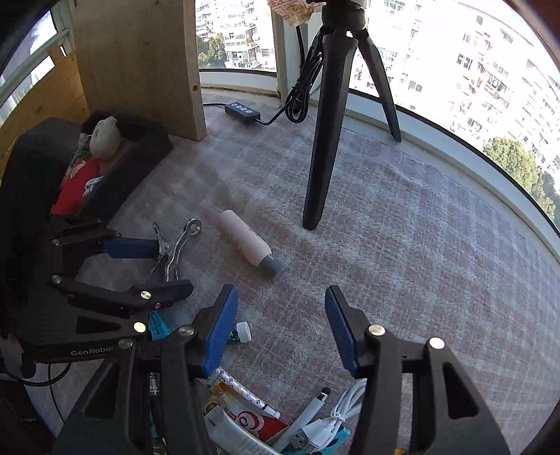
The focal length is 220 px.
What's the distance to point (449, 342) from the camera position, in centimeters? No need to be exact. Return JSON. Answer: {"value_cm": 13}
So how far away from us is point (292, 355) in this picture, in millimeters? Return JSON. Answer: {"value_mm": 145}
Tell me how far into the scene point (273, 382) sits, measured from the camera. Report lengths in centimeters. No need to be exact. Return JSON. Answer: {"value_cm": 14}
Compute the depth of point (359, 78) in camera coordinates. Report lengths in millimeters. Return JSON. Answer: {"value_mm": 233}
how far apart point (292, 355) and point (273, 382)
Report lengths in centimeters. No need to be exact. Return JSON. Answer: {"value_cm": 3}
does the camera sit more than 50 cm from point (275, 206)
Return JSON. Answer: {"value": false}
